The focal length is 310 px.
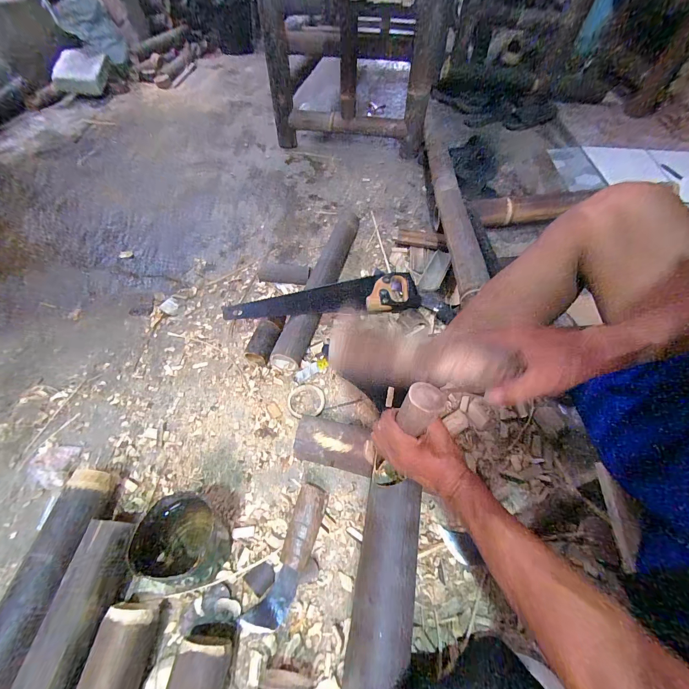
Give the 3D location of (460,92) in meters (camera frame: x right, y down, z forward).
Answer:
(0.445, -0.963, 1.187)

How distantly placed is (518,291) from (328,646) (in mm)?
572

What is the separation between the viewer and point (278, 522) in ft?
1.67

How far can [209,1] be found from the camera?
1.56m

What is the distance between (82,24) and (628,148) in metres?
2.27

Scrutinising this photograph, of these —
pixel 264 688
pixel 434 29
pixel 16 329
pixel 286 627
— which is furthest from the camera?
pixel 434 29

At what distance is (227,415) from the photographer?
2.024 ft

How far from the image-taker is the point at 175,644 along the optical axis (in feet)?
1.39

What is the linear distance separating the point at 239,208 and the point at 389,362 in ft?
3.12

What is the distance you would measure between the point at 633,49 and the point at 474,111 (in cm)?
50.7

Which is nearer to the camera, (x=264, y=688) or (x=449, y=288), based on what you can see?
(x=264, y=688)

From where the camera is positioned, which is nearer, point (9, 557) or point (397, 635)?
point (397, 635)

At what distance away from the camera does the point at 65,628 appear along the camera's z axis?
0.39m

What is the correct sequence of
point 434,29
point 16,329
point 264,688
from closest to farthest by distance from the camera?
point 264,688 → point 16,329 → point 434,29

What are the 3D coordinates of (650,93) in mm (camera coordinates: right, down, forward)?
(1137, -932, 1154)

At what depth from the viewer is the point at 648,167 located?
1131 millimetres

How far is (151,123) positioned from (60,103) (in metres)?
0.36

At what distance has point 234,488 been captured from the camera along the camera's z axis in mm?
537

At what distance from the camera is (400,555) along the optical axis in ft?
1.38

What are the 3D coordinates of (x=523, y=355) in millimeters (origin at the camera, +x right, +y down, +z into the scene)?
(183, 12, 317)

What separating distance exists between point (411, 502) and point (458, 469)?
4.25 inches

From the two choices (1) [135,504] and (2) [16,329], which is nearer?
(1) [135,504]

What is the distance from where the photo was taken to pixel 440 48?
1.00 m
